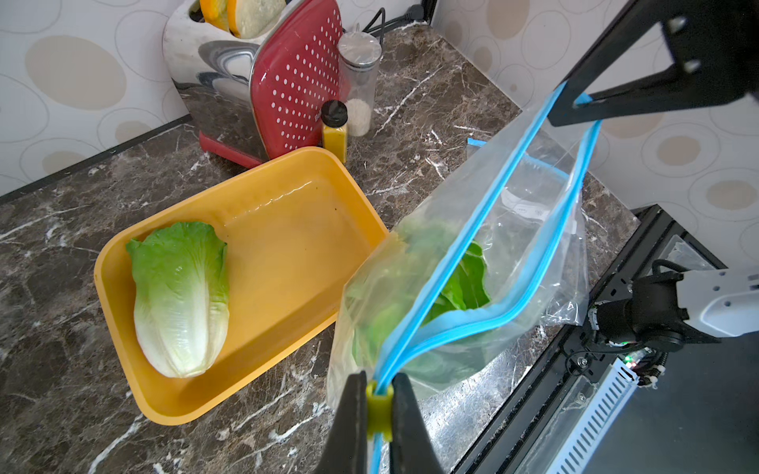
**Question:** checking depth order, the cabbage near [178, 260] or the yellow tray near [299, 224] nearer the camera?
**Answer:** the cabbage

**Question:** how big is the cabbage near [178, 260] lengthwise
**Answer:** approximately 17.6 cm

